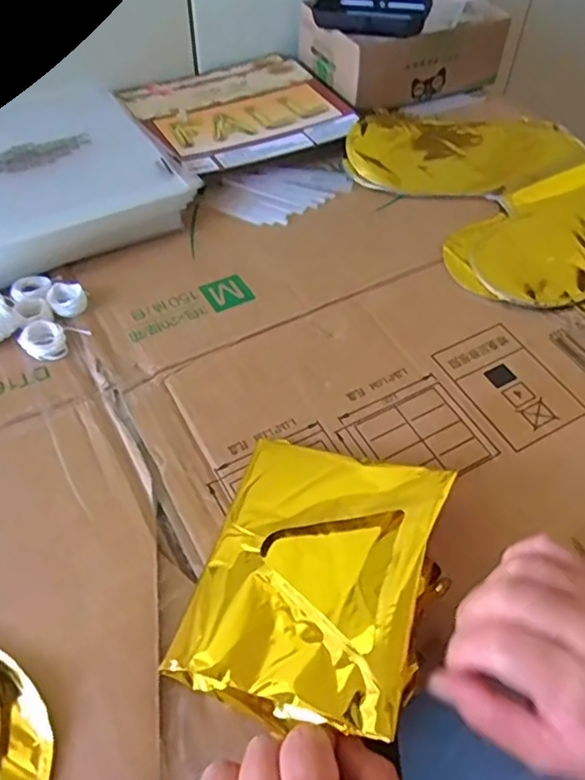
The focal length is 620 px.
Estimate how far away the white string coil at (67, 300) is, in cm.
45.8
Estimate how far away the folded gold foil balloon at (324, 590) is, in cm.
32.5
